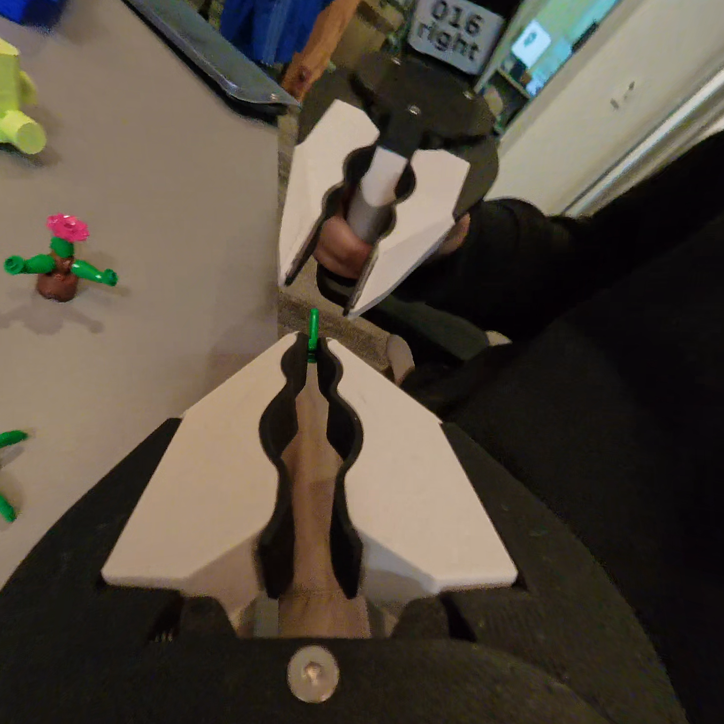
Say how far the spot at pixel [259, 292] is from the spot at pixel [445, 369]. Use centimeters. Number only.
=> 18.5
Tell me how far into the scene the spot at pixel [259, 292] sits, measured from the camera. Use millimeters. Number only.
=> 273
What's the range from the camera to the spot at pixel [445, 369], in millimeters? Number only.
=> 386
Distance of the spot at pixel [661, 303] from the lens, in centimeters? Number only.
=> 23.6
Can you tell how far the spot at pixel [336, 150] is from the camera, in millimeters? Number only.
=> 180
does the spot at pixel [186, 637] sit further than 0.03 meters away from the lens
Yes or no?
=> Yes.
